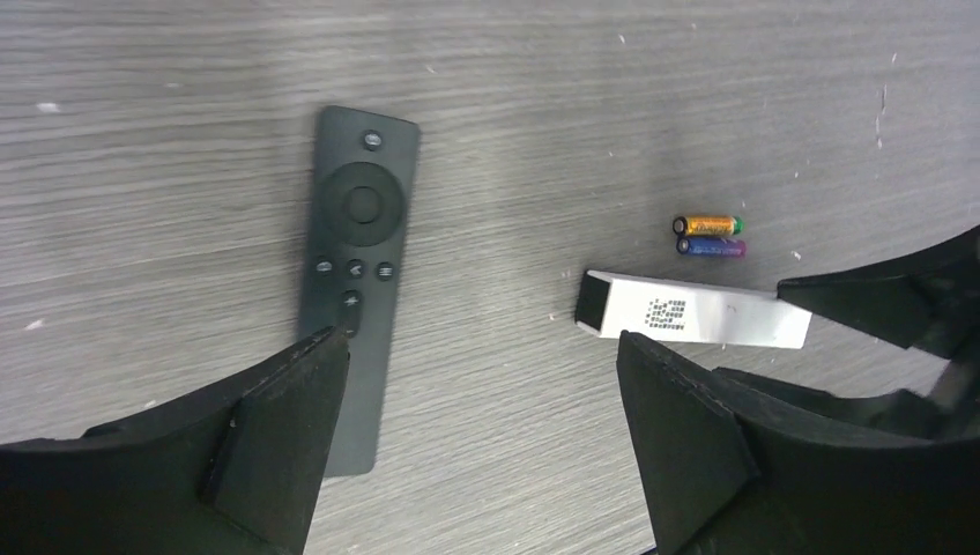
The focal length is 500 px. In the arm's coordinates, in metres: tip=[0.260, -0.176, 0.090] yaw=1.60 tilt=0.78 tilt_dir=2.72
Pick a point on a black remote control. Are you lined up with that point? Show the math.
Black remote control: pixel (351, 278)
Going straight down, the gripper lands at: (411, 290)
Error right in the image: about -0.028 m
Error up in the image: about 0.010 m
Image right, in the arm's axes = (cos(yaw), sin(yaw)) = (cos(1.60), sin(1.60)) = (-0.029, 1.000)
Image up, in the arm's axes = (-sin(yaw), cos(yaw)) = (-1.000, -0.029)
Move = error right * image right + error up * image up = -0.028 * (-0.029, 1.000) + 0.010 * (-1.000, -0.029) = (-0.009, -0.028) m
Goal = tip + move = (0.260, -0.176) + (-0.009, -0.028) = (0.251, -0.204) m
Distance to move = sqrt((-0.009)^2 + (-0.028)^2) = 0.029 m
Lined up (within 0.02 m)? 0.029 >= 0.02, so no
